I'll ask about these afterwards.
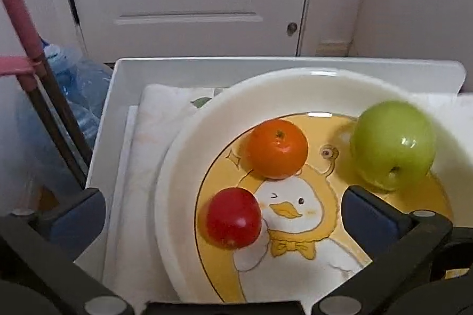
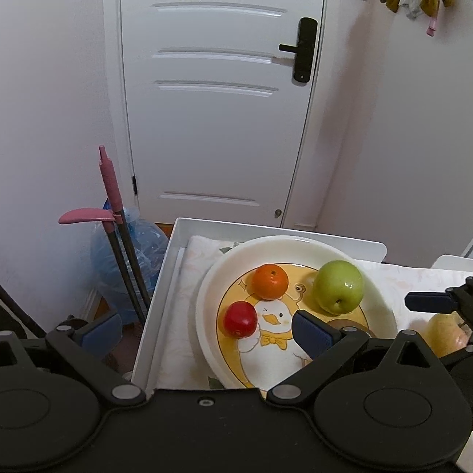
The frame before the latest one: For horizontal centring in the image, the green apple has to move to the left.
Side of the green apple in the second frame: right.
